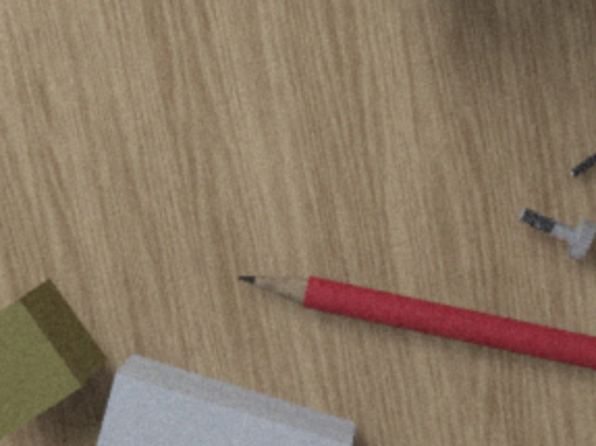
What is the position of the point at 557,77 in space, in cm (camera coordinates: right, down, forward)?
(8.8, -4.9, 41.6)

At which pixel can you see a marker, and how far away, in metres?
(462, 324), 0.420 metres

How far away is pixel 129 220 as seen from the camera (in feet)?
1.435

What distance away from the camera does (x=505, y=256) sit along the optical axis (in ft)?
1.401

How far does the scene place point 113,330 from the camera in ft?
1.457

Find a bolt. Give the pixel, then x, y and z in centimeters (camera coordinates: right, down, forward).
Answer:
[561, 231], at (9.0, 0.3, 41.4)

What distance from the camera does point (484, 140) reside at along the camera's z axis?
422mm

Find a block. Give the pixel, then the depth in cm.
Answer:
(223, 442), 41.9 cm

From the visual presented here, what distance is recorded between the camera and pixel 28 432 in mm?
453

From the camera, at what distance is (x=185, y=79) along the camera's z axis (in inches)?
16.85

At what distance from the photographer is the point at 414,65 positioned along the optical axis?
1.379 feet

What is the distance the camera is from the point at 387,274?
432 mm
